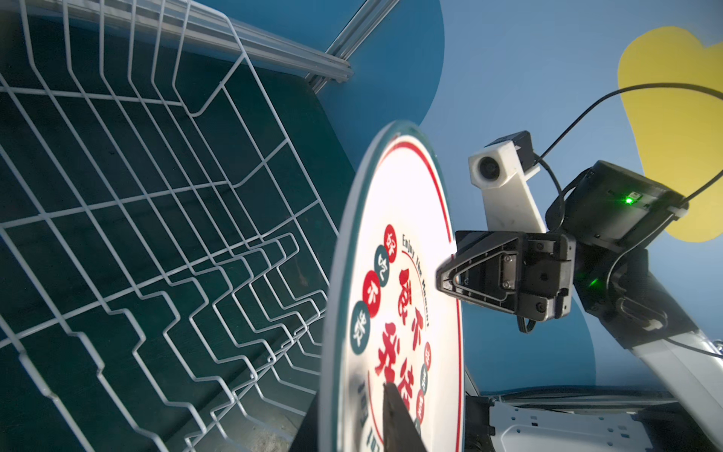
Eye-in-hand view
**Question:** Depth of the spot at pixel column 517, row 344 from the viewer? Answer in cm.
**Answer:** approx. 70.6cm

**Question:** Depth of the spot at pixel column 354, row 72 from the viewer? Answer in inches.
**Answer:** approx. 24.4in

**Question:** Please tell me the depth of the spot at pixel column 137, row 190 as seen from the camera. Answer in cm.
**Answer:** approx. 26.8cm

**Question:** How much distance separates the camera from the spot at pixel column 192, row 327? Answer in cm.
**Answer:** approx. 27.1cm

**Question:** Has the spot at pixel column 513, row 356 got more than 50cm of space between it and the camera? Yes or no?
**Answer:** yes

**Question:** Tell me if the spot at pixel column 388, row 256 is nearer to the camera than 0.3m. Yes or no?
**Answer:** yes

